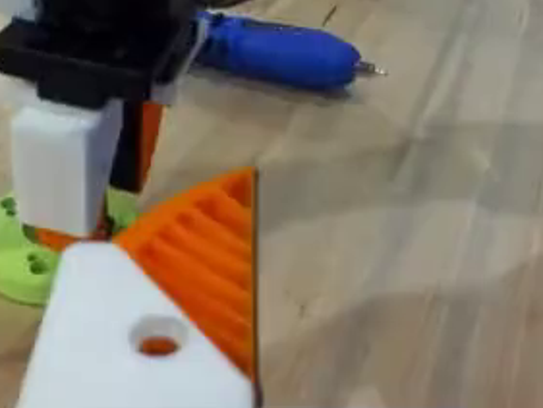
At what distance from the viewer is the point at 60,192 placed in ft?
1.016

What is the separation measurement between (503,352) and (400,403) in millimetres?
68

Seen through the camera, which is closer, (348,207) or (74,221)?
(74,221)

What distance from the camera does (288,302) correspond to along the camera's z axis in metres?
0.385

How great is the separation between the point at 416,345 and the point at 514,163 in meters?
0.200

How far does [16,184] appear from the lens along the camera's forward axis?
315 millimetres

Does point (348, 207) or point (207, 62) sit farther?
point (207, 62)

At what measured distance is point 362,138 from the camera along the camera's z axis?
1.699 ft

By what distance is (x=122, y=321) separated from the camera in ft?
0.442

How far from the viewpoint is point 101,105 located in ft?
0.907

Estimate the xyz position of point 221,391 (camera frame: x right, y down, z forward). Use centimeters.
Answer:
(-0.9, 3.2, 12.3)

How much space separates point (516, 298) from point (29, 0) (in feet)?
0.982

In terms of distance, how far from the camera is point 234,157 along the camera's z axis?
48.3 cm

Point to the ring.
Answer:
(12, 246)

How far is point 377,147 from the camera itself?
0.511 m

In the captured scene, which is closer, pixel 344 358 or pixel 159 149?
pixel 344 358

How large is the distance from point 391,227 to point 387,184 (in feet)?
0.143

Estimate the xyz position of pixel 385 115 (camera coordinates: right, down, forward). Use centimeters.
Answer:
(8.8, -6.9, 54.5)
